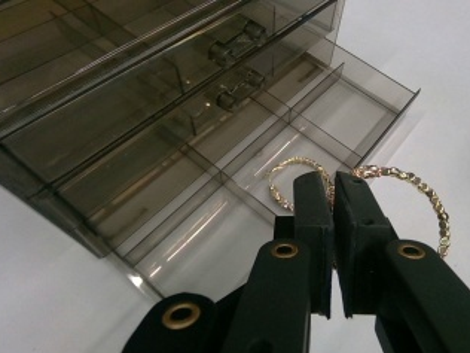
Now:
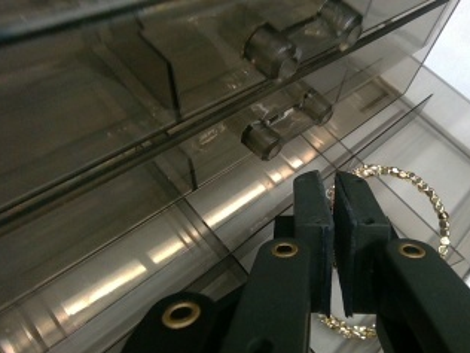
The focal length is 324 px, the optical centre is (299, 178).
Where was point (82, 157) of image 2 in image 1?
[144, 113]
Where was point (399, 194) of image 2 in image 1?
[328, 132]
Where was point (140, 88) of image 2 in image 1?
[165, 79]
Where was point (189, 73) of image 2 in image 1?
[185, 70]
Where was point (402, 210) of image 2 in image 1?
[330, 141]
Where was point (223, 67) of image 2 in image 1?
[200, 65]
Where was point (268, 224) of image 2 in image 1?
[243, 159]
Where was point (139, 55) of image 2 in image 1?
[164, 65]
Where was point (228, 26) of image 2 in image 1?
[199, 46]
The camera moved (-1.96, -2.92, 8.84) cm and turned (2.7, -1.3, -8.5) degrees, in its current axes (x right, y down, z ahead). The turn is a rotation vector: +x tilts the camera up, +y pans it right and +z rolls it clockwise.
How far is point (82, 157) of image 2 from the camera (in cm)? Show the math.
Same point in image 1: (144, 113)
Lens distortion: small
Without the rotation = (144, 113) rotated by (-2.7, 1.3, 8.5) degrees = (164, 108)
Parallax in x = 164 − 82 = 82 px
Pixels from centre = 164 − 299 = -135 px
Depth = (focal length × move right − pixels from centre × move ahead) ÷ parallax = (324 × (-1.96) − (-135) × 8.84) ÷ 82 = (-635.04 − (-1193.4)) ÷ 82 = 558.36 ÷ 82 = 6.8 cm
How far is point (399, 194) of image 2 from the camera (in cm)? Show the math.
Same point in image 1: (328, 132)
Lens distortion: small
Without the rotation = (328, 132) rotated by (-2.7, 1.3, 8.5) degrees = (341, 153)
Parallax in x = 341 − 399 = -58 px
Pixels from centre = 341 − 299 = 42 px
Depth = (focal length × move right − pixels from centre × move ahead) ÷ parallax = (324 × (-1.96) − 42 × 8.84) ÷ (-58) = (-635.04 − 371.28) ÷ (-58) = -1006.32 ÷ (-58) = 17.4 cm
